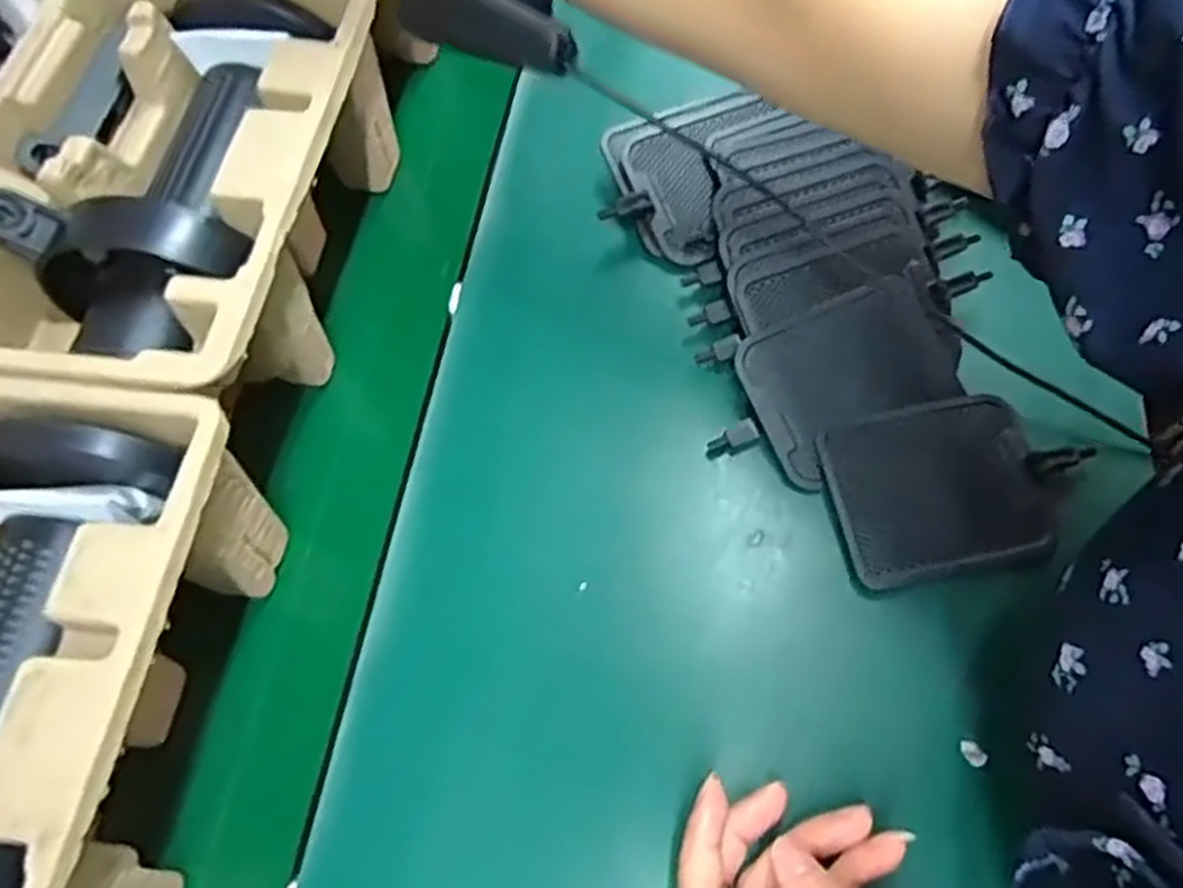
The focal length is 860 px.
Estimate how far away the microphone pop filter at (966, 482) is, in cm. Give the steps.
Endpoints: (833, 513), (1084, 457)
Real span: about 11.7 cm
Span in the image = sqrt((1084 - 833)^2 + (513 - 457)^2) = 257 px
Depth = focal length * real span / span in the image = 860 * 11.7 / 257 = 39.2 cm
